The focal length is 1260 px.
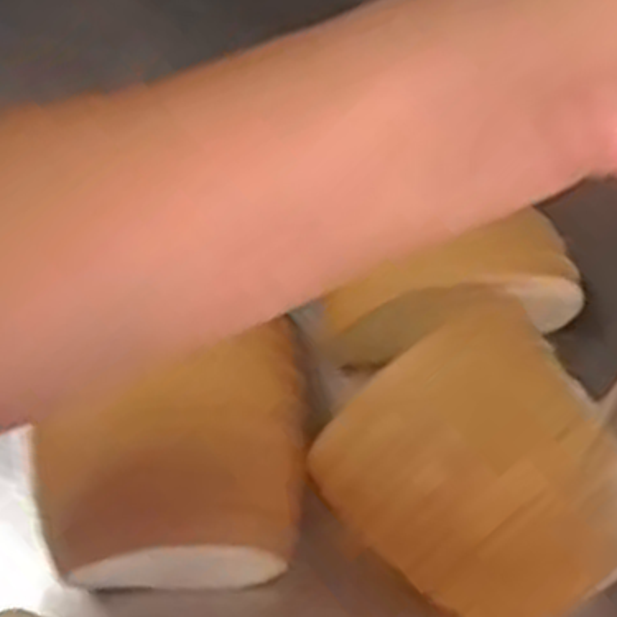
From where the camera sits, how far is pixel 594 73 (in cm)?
25.0

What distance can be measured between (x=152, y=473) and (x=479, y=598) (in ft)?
0.462

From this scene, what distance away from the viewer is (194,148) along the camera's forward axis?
286mm

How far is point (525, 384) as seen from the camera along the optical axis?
500 mm

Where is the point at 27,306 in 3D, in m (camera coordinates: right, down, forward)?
(-0.068, 0.000, 0.304)

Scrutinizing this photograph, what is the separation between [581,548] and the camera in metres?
0.509

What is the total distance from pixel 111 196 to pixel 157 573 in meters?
0.276

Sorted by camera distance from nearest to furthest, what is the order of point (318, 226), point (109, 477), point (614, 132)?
point (614, 132) < point (318, 226) < point (109, 477)

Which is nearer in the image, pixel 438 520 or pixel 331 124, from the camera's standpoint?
pixel 331 124

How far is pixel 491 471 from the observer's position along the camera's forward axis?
496 millimetres

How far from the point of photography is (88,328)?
307 mm

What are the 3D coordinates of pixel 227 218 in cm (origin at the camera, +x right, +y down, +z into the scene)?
(-1.9, -2.1, 29.2)

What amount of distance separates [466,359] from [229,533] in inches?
4.62

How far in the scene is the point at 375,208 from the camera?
0.289 meters

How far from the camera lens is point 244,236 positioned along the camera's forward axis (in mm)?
295

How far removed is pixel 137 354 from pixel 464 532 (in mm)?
229

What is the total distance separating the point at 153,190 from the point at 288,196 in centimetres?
3.1

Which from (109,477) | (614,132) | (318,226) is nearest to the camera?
(614,132)

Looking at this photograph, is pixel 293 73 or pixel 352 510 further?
pixel 352 510

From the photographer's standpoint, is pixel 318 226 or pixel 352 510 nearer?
pixel 318 226

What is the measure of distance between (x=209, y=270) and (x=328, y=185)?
0.121 feet

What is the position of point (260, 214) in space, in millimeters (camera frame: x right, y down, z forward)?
(-11, -22, 291)

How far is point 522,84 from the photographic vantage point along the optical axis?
0.843 feet
